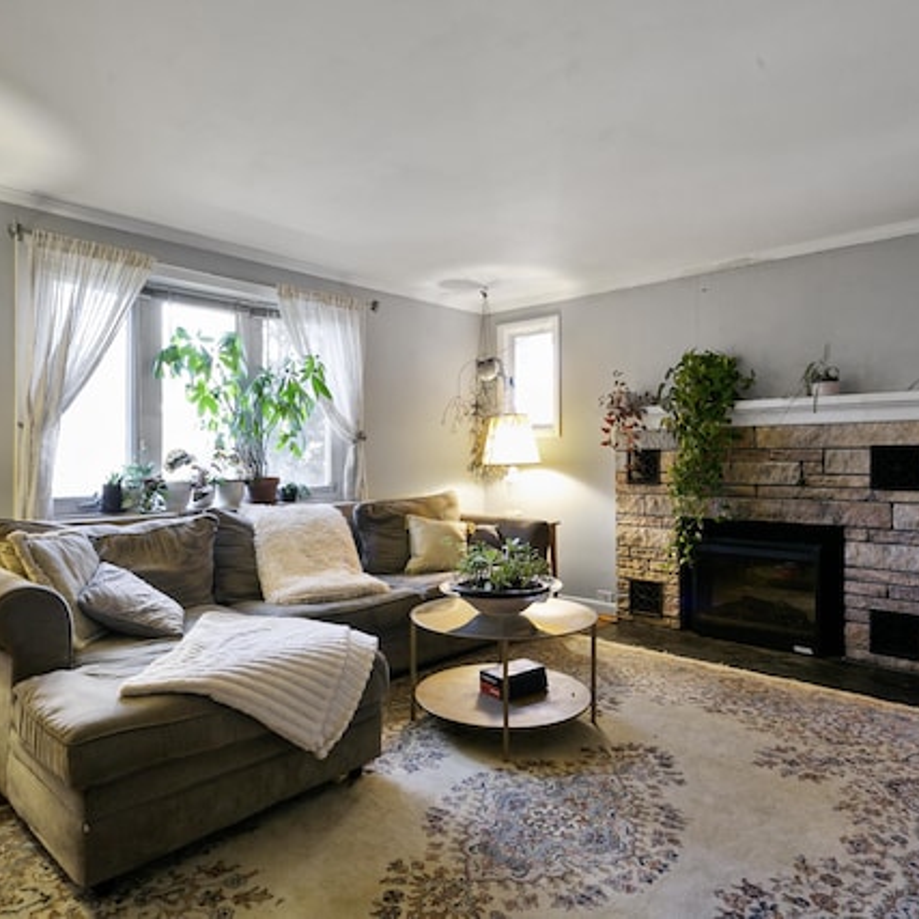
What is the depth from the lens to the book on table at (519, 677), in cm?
285.0
